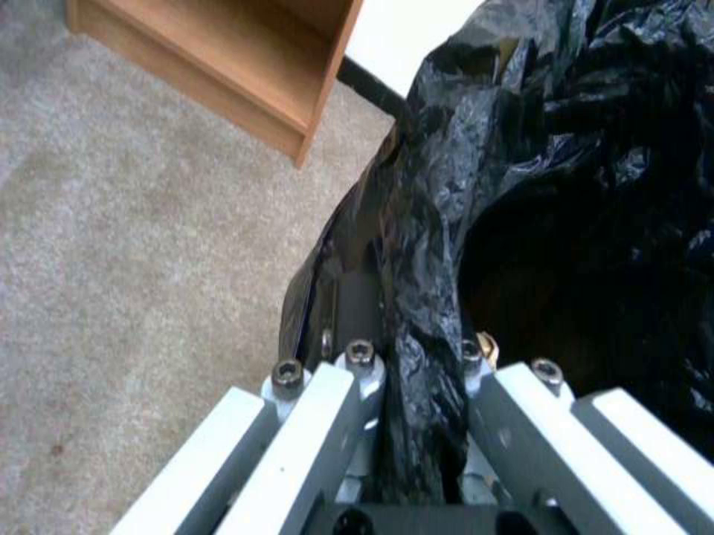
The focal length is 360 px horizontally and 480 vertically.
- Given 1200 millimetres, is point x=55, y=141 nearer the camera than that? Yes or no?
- yes
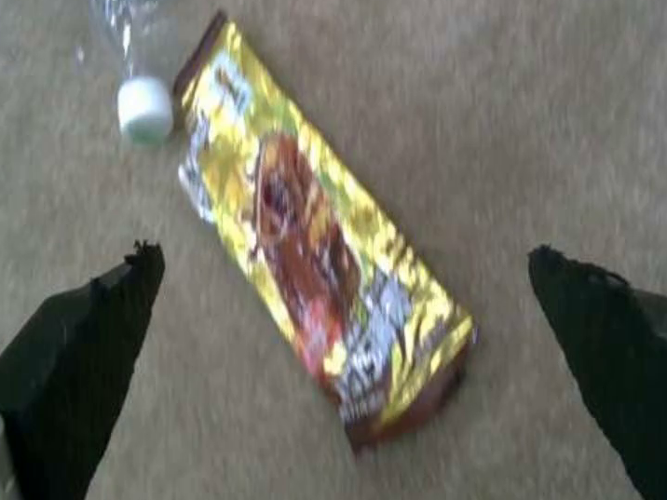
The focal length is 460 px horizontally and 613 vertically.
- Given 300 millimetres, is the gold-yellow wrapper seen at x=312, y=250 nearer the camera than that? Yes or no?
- yes
